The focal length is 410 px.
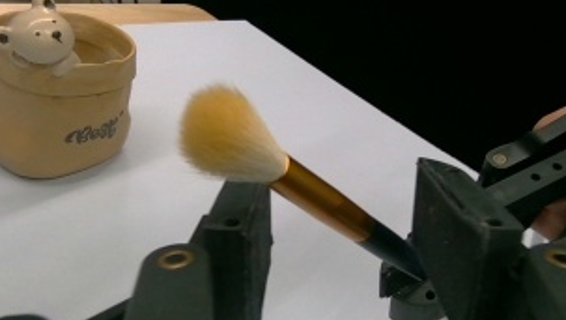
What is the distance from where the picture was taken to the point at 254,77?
457mm

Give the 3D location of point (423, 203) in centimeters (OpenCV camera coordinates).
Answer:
(3.6, 1.1, 10.3)

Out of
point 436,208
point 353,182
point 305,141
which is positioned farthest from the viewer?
point 305,141

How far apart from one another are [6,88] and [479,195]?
23.4 centimetres

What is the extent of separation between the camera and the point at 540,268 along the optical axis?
0.216 ft

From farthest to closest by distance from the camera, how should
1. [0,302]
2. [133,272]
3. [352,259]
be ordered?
[352,259] > [133,272] > [0,302]

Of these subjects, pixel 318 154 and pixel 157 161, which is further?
pixel 318 154

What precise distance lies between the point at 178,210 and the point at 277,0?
3.236 ft

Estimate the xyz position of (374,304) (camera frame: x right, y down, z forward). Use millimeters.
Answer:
(59, 92, 256)

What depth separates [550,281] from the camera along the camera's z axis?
0.063m

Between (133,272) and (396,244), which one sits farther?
(133,272)

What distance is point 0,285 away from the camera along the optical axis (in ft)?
0.638

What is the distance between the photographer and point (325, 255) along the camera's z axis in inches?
10.85

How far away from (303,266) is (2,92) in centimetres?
19.7

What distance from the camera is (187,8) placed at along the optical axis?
60.9cm

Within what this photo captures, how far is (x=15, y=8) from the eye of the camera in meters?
0.443

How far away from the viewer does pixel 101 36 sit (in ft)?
0.888

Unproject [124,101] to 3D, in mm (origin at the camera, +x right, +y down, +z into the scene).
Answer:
(-100, -37, 263)

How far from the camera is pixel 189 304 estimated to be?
0.199ft

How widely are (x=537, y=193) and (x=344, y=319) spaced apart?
13.8 cm

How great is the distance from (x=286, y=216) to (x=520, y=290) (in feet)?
0.748

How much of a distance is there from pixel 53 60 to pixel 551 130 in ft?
0.750

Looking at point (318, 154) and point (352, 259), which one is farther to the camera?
point (318, 154)
